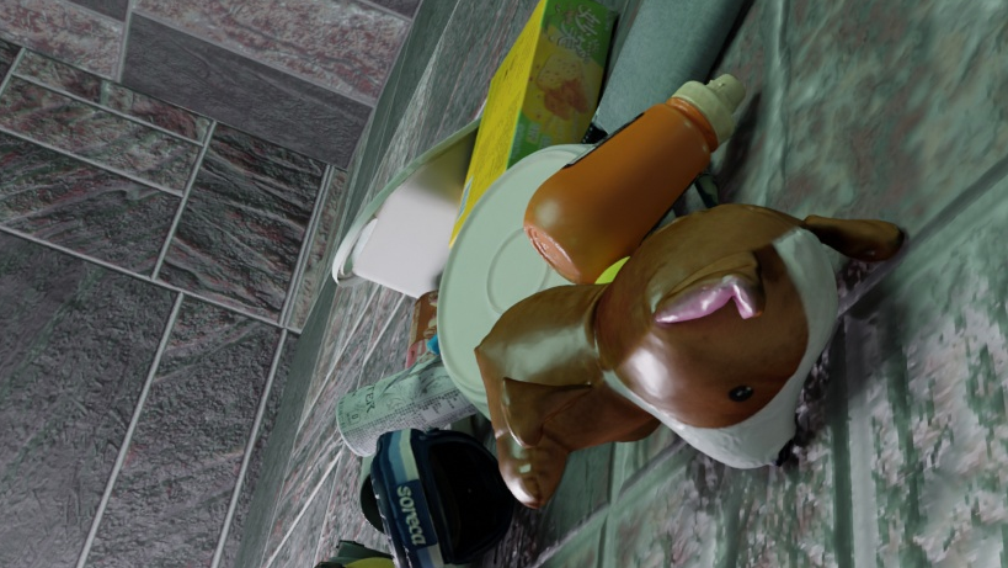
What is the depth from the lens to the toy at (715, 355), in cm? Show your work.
Edges: (490, 331), (894, 255)
Actual size across the line of sight ≈ 18.4 cm
Apparent size = √((894 − 490)² + (331 − 255)²) = 411 px
Focal length ≈ 1130 px
Depth = focal length × actual size / apparent size = 1130 × 18.4 / 411 = 50.6 cm
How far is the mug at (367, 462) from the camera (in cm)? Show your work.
Edges: (473, 416), (369, 523)
Actual size across the line of sight ≈ 13.7 cm
Apparent size = √((473 − 369)² + (523 − 416)²) = 149 px
Depth = focal length × actual size / apparent size = 1130 × 13.7 / 149 = 103.9 cm
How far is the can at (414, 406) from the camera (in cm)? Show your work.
Edges: (341, 437), (453, 382)
Actual size across the line of sight ≈ 10.7 cm
Apparent size = √((453 − 341)² + (437 − 382)²) = 125 px
Depth = focal length × actual size / apparent size = 1130 × 10.7 / 125 = 96.7 cm
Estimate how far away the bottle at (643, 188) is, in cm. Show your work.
Edges: (538, 253), (745, 87)
Actual size across the line of sight ≈ 15.3 cm
Apparent size = √((745 − 538)² + (253 − 87)²) = 265 px
Depth = focal length × actual size / apparent size = 1130 × 15.3 / 265 = 65.2 cm
